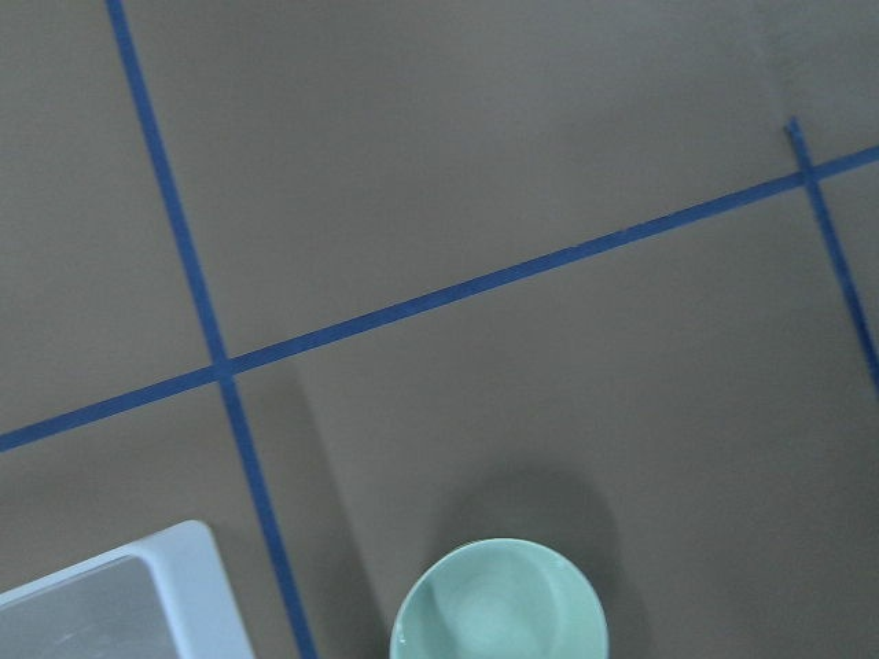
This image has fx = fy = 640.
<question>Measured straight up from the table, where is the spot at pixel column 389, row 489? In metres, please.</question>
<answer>0.000 metres.</answer>
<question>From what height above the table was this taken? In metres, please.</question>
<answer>0.397 metres.</answer>
